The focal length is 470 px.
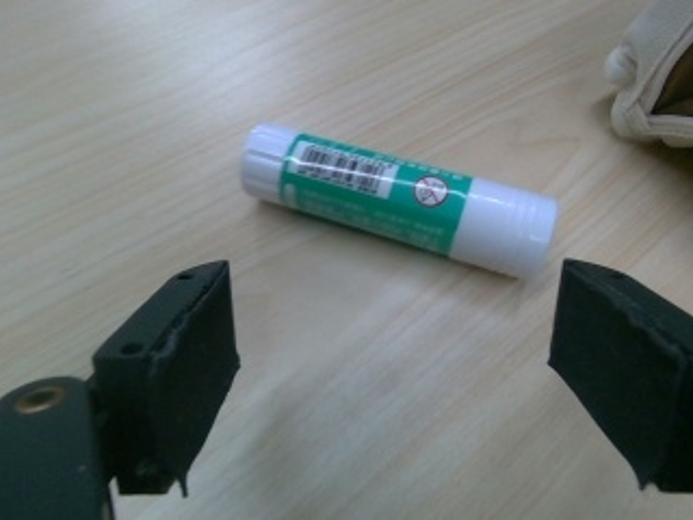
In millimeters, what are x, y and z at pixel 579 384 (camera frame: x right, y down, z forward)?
(45, 24, 91)

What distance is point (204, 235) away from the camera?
0.548 feet

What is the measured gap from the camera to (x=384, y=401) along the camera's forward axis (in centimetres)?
13.7

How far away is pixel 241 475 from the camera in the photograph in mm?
127

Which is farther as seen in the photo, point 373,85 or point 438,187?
point 373,85

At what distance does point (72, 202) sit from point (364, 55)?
0.450 ft

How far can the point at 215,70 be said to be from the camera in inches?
8.29

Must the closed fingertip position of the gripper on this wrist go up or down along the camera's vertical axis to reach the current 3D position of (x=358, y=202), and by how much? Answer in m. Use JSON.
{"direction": "up", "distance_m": 0.025}

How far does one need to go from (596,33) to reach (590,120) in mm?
60

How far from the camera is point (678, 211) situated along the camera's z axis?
16.6cm

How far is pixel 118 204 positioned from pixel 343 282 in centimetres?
9.0

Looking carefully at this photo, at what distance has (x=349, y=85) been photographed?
0.20 m

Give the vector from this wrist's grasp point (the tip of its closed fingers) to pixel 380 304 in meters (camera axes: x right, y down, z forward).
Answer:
(0.001, 0.007, 0.039)

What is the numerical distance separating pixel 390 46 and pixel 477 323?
13.9cm

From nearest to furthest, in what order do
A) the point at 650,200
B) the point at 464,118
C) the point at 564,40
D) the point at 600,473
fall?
1. the point at 600,473
2. the point at 650,200
3. the point at 464,118
4. the point at 564,40

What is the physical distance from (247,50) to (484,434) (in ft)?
0.62

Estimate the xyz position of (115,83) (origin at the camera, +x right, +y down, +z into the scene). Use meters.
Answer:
(-0.103, -0.079, 0.208)

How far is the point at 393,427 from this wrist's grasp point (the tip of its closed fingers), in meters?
0.04

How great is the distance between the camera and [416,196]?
0.466 feet

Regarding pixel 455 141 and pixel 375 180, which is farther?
pixel 455 141

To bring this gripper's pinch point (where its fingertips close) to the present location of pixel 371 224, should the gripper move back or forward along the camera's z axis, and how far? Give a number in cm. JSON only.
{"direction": "forward", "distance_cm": 3.8}

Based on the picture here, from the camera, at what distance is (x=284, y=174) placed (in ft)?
0.49

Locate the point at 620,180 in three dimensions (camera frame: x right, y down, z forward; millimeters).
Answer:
(102, -29, 173)

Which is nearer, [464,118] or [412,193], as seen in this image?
[412,193]

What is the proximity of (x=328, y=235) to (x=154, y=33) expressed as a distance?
145mm

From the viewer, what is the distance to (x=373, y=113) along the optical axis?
7.66 inches

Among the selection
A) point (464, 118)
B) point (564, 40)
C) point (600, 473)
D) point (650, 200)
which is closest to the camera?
point (600, 473)
